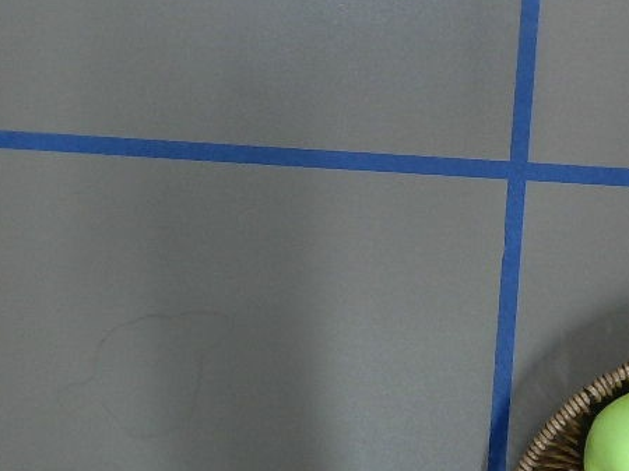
measured depth of pixel [396, 139]: 0.355 meters
range pixel [396, 139] to pixel [42, 162]: 0.198 meters
pixel [624, 60] ↔ pixel [544, 365] distance: 0.174 meters
pixel [351, 274] / pixel [552, 239] distance: 0.113 meters
pixel [600, 119] range from camera: 0.346 meters
depth of pixel [544, 365]: 0.354 meters
